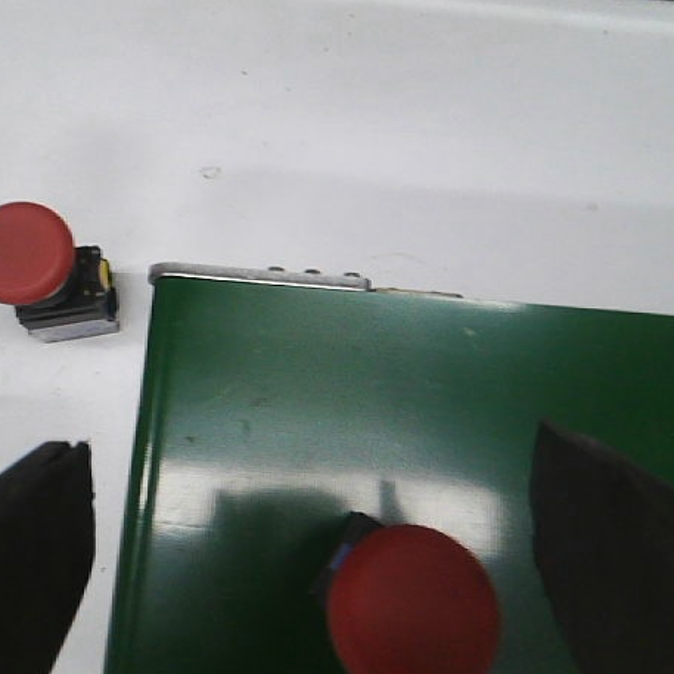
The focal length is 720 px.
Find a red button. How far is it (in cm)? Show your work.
Location: (412, 598)
Endpoints: (328, 615), (497, 615)
Apparent span = 497 − 328 = 169 px
Actual span ≈ 3.8 cm
Distance = focal length × actual span / apparent span = 720 × 3.8 / 169 = 16.2 cm
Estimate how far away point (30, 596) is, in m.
0.09
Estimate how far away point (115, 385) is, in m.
0.32
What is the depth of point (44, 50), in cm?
36.1
